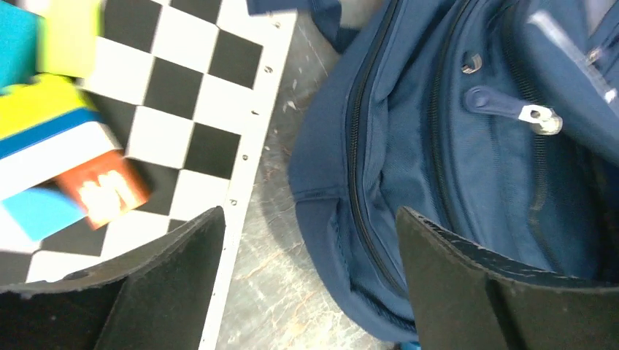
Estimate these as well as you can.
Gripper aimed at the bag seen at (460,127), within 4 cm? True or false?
False.
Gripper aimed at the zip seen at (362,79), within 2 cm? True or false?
False.
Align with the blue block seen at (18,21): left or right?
Left.
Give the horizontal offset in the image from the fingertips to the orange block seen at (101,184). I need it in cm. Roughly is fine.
13 cm to the left.
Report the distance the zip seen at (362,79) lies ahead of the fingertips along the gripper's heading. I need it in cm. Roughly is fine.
Approximately 8 cm.
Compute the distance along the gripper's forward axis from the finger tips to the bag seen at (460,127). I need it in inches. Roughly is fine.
Approximately 2 in.
